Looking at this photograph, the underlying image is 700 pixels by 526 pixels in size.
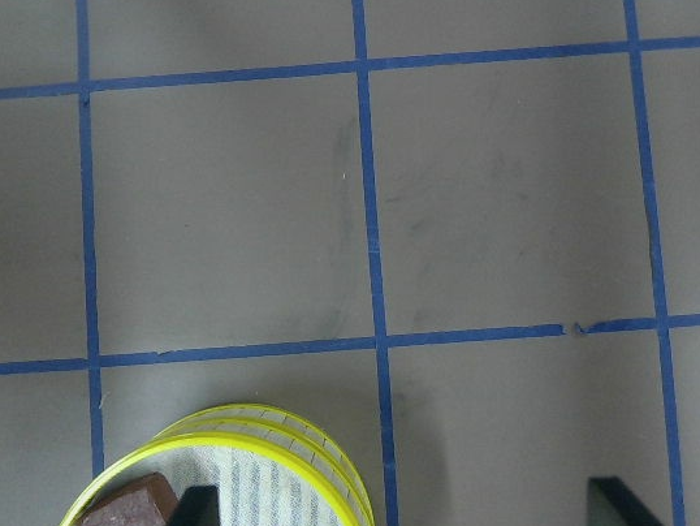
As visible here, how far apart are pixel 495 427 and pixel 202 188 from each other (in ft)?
1.058

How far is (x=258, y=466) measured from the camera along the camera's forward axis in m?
0.422

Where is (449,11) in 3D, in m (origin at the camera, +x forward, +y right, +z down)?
(0.525, 0.087, -0.219)

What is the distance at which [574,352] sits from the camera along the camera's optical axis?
506 millimetres

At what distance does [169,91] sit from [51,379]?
0.267 meters

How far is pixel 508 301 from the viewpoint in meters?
0.510

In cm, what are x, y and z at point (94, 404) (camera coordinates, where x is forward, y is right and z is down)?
(51.3, -21.7, 12.0)

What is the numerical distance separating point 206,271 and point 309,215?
3.95 inches

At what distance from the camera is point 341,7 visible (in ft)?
1.730

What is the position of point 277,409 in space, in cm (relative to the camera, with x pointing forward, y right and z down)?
(50.6, -6.1, 12.3)

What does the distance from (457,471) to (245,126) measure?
34.5cm

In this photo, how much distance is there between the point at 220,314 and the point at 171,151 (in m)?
0.147

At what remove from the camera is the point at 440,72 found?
1.712ft

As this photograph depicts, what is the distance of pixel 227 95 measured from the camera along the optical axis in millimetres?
525

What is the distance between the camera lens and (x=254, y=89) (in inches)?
20.68

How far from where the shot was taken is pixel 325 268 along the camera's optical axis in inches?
20.27

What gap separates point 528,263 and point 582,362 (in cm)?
9.5

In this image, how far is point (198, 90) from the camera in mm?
526
